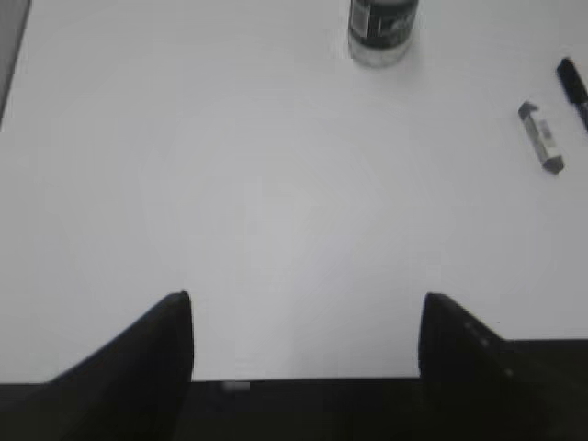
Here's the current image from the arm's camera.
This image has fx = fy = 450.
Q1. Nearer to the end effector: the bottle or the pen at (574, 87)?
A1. bottle

